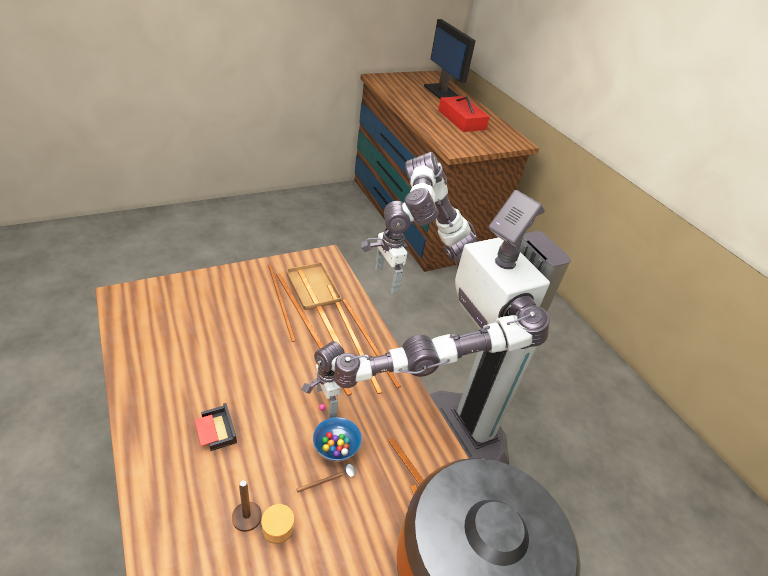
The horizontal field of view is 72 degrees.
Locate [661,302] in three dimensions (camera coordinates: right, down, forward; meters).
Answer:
(1.536, 0.080, 2.896)

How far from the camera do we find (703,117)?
2.50m

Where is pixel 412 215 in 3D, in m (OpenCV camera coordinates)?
(0.079, -0.201, 1.453)

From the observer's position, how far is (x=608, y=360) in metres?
3.20

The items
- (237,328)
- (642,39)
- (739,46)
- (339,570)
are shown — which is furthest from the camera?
(642,39)

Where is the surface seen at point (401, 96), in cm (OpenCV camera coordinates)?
(12.0, -131.7, 359.9)

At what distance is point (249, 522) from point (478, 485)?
62.8 centimetres

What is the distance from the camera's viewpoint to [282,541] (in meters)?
1.41

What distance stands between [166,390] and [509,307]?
1143 mm

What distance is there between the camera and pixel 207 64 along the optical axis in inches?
131.20

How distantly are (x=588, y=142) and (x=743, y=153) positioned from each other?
2.990ft

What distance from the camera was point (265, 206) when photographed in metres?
3.98

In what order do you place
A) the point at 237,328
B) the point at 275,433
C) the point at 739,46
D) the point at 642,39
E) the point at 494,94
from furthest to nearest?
1. the point at 494,94
2. the point at 642,39
3. the point at 739,46
4. the point at 237,328
5. the point at 275,433

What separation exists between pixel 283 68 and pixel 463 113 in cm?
127.6

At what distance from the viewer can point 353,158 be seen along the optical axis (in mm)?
4275

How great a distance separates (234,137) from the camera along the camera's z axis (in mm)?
3724

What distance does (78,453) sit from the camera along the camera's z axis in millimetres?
2354

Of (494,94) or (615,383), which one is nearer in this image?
(615,383)

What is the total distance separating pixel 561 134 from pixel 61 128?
3.10 m

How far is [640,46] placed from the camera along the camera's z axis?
2714 millimetres

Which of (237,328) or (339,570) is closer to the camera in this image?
(339,570)

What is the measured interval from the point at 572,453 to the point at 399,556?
1.62 metres

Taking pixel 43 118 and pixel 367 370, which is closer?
pixel 367 370
